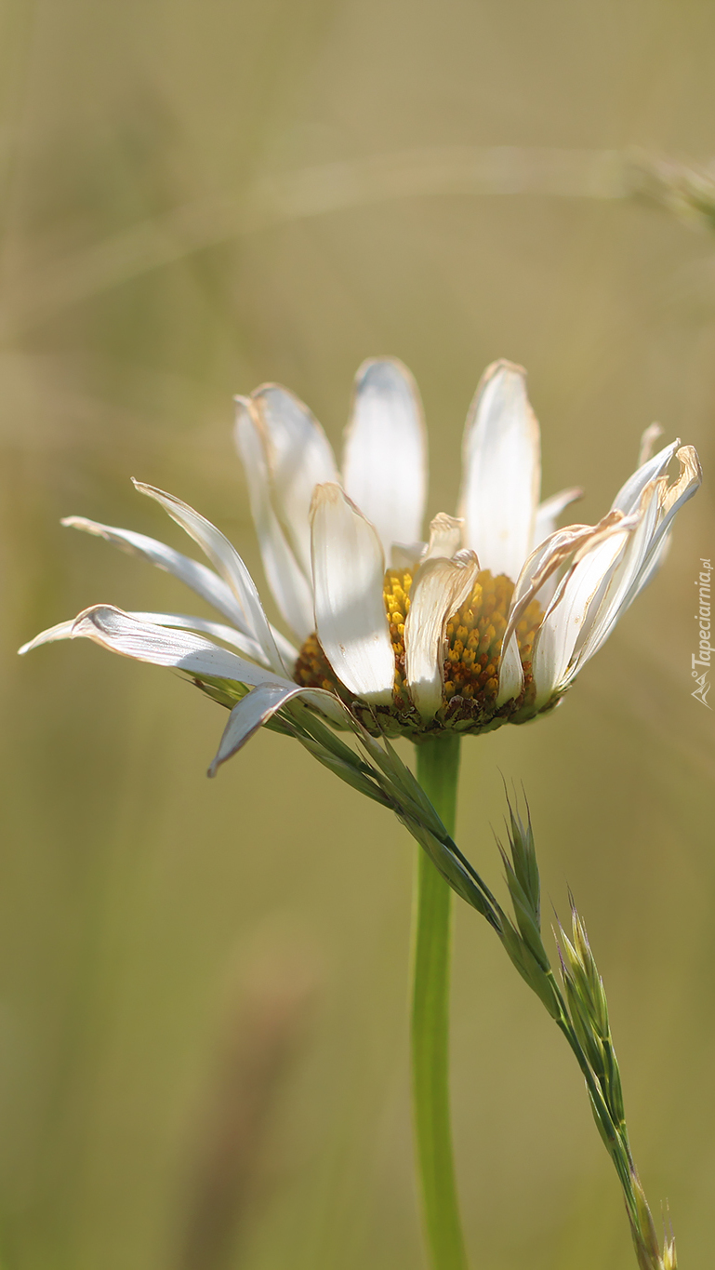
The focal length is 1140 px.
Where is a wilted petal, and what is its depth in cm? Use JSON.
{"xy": [169, 621], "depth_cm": 6.1}
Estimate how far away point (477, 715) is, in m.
0.064
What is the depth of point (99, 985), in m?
0.101
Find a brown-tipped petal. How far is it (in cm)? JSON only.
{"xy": [270, 525], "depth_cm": 8.4}
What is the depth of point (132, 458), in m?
0.102
